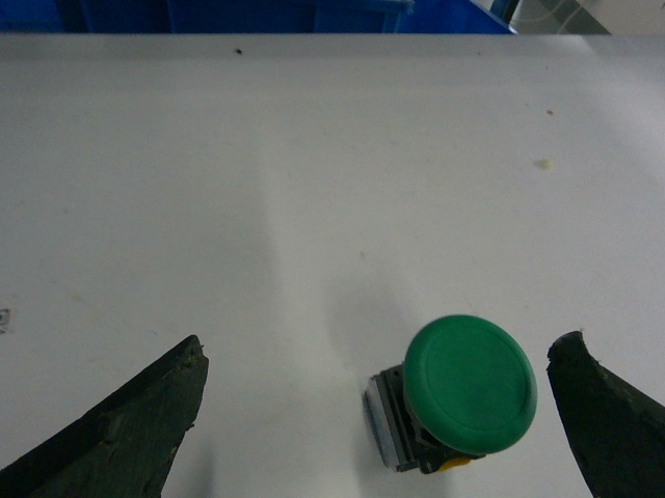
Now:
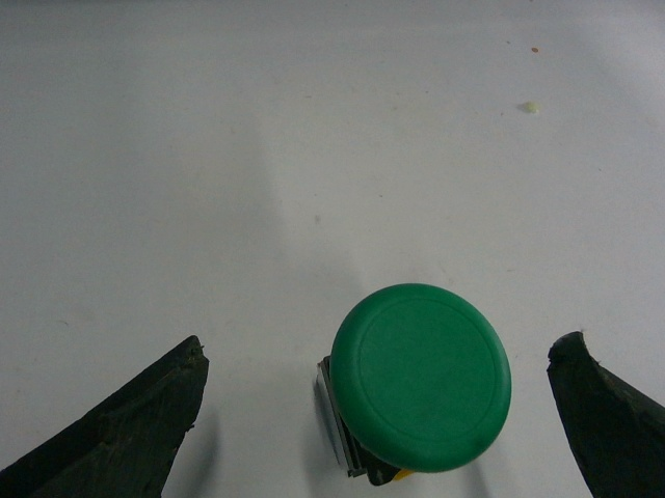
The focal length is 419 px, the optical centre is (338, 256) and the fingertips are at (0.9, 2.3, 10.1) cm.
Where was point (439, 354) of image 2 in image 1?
[483, 367]
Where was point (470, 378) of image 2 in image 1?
[506, 385]
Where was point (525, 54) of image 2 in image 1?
[541, 116]
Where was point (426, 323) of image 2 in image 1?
[472, 345]
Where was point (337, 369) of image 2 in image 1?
[409, 375]
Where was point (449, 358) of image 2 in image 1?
[490, 370]
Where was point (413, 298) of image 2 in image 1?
[465, 325]
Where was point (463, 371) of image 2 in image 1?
[502, 381]
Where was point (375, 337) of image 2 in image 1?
[437, 353]
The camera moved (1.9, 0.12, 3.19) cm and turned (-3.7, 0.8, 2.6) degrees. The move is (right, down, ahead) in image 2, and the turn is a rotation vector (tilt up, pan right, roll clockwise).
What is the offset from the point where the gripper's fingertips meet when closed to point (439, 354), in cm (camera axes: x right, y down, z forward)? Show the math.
Same point in image 1: (483, 367)
Lens distortion: small
Without the rotation = (483, 367) rotated by (3.7, -0.8, -2.6) degrees = (479, 332)
Disparity in x = 479 - 439 = 40 px
Pixels from centre = 479 - 338 = 141 px
Depth = (focal length × move right - pixels from centre × move ahead) / disparity = (419 × 1.9 - 141 × 3.19) / 40 = (796.1 - 449.79) / 40 = 346.31 / 40 = 8.7 cm
Right of the camera = (x - centre x) × depth / focal length = (439 - 338) × 8.7 / 419 = 2.1 cm
Down from the camera = (y - centre y) × depth / focal length = (354 - 256) × 8.7 / 419 = 2.0 cm
From the fingertips = (right, down, depth) - fingertips = (2.1, 2.0, 8.7) - (0.9, 2.3, 10.1) = (1.2, -0.3, -1.4) cm
Between the fingers? yes
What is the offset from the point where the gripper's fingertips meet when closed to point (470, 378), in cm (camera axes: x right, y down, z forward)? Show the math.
Same point in image 1: (506, 385)
Lens distortion: small
Without the rotation = (506, 385) rotated by (3.7, -0.8, -2.6) degrees = (501, 348)
Disparity in x = 501 - 470 = 31 px
Pixels from centre = 501 - 338 = 163 px
Depth = (focal length × move right - pixels from centre × move ahead) / disparity = (419 × 1.9 - 163 × 3.19) / 31 = (796.1 - 519.97) / 31 = 276.13 / 31 = 8.9 cm
Right of the camera = (x - centre x) × depth / focal length = (470 - 338) × 8.9 / 419 = 2.8 cm
Down from the camera = (y - centre y) × depth / focal length = (378 - 256) × 8.9 / 419 = 2.6 cm
From the fingertips = (right, down, depth) - fingertips = (2.8, 2.6, 8.9) - (0.9, 2.3, 10.1) = (1.9, 0.3, -1.2) cm
Between the fingers? yes
